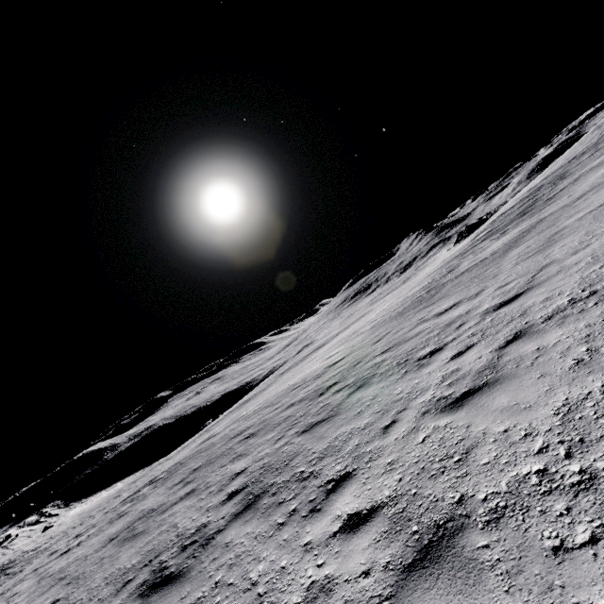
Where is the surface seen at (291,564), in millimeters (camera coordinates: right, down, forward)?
(-132, 3187, 3662)

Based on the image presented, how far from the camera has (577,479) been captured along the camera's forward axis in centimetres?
245

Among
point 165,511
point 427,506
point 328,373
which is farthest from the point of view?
point 328,373

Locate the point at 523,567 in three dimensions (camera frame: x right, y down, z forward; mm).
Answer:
(1559, 1871, 2127)

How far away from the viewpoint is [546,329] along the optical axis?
4.98m

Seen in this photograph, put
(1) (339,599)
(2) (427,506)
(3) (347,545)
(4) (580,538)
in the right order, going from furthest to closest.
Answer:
(3) (347,545)
(2) (427,506)
(1) (339,599)
(4) (580,538)

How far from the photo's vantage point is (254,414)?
14.3 m

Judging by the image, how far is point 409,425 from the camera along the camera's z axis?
4973 millimetres

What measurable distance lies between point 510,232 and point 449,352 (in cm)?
1581

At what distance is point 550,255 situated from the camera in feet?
28.8

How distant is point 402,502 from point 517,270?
29.6ft

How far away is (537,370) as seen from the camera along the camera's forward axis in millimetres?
4117

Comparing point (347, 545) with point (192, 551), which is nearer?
point (347, 545)

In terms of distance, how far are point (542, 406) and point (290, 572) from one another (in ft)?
11.5

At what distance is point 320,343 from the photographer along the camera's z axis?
67.8 m

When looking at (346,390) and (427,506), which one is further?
(346,390)

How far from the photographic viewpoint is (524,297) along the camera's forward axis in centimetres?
698

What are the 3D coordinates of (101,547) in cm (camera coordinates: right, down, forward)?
(-580, 711, 873)

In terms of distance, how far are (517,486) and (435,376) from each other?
3497 mm

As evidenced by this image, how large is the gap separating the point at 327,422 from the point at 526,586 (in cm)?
560

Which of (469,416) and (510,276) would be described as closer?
(469,416)

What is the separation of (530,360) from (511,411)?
3.98 feet

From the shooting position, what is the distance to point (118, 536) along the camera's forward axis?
8.81 metres
